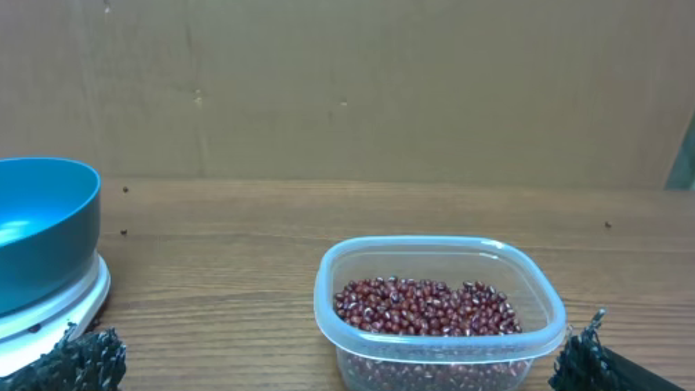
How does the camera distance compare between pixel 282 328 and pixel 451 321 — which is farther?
pixel 282 328

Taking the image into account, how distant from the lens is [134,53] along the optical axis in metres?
0.552

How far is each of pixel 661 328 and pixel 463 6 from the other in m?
0.393

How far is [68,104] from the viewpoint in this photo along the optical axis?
0.578 metres

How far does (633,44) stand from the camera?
557 mm

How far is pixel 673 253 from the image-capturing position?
1.589 feet

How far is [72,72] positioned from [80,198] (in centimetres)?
26.3

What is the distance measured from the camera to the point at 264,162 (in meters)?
0.619

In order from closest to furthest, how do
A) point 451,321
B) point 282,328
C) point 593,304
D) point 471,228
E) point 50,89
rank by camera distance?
point 451,321 → point 282,328 → point 593,304 → point 471,228 → point 50,89

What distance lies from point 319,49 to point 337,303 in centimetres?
34.8

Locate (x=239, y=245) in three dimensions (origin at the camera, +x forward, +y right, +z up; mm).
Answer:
(474, -114, -53)

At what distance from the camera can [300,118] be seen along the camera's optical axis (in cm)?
59.3

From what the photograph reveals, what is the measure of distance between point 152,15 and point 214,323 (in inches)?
15.13

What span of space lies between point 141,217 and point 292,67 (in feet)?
0.844

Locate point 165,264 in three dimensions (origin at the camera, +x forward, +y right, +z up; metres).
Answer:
(0.436, -0.178, -0.067)

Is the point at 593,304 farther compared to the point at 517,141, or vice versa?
the point at 517,141

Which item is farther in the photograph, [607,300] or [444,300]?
[607,300]

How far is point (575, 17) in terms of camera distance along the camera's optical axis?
21.33 inches

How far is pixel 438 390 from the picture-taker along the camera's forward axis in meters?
0.282

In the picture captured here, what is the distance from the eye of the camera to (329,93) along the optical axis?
579 millimetres

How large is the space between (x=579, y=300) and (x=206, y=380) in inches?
12.79

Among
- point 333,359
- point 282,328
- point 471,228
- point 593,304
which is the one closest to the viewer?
point 333,359

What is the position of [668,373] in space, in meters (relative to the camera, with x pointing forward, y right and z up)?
(0.331, 0.237, -0.132)
